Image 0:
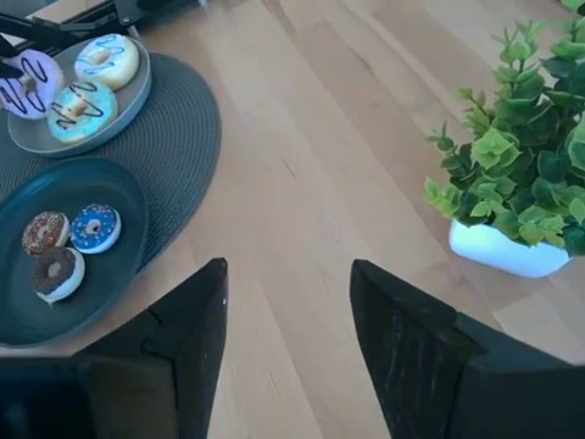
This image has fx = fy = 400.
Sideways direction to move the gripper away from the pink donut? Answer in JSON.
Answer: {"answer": "right"}
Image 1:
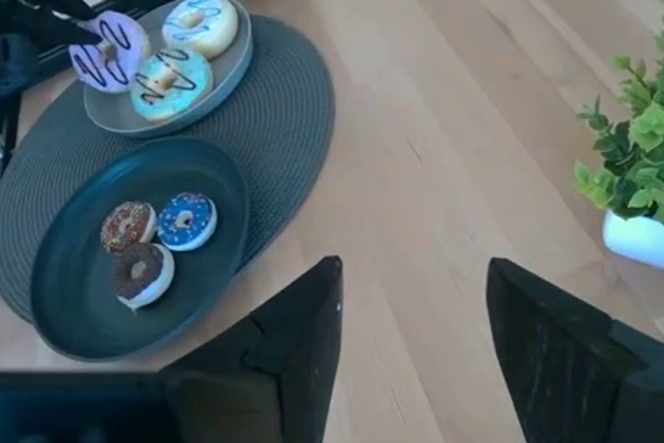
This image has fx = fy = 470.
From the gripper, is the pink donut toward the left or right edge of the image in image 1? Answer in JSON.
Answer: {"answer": "left"}
